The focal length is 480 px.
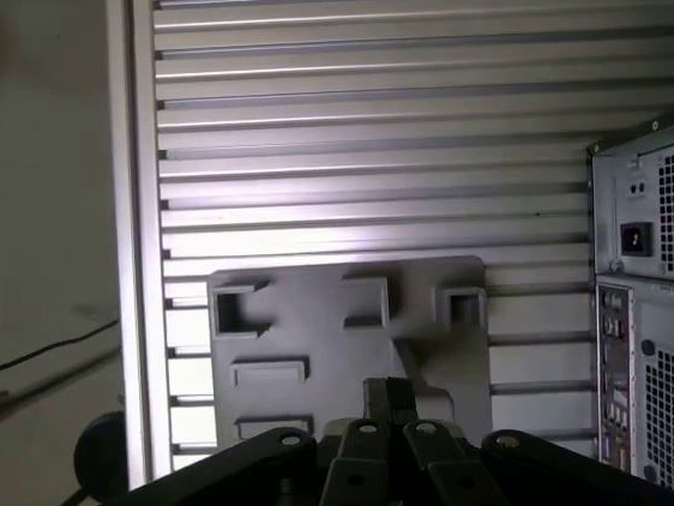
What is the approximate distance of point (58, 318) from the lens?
1.20 meters

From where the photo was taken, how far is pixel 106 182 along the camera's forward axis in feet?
3.86

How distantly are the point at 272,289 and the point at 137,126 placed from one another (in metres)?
0.17

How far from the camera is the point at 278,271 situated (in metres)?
0.37

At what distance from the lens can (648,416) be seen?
0.30 m

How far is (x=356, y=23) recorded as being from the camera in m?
0.37

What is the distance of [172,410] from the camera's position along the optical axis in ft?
1.26

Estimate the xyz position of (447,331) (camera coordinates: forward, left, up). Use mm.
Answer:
(367, -87, -61)

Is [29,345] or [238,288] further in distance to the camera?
[29,345]

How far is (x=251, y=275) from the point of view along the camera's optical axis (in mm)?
373

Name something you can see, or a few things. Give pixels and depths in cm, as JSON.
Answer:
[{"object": "grey plastic fixture", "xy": [324, 342], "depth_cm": 36.9}]

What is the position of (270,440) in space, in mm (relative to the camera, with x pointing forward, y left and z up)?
(111, 15, -44)

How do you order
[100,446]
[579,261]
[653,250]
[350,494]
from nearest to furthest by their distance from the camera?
[350,494] → [653,250] → [579,261] → [100,446]

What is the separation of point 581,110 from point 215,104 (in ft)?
0.94

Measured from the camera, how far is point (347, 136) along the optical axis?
0.37 metres

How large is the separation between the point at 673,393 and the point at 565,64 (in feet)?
0.81

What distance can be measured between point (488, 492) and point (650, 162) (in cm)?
30.5

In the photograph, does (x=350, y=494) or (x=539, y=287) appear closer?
(x=350, y=494)
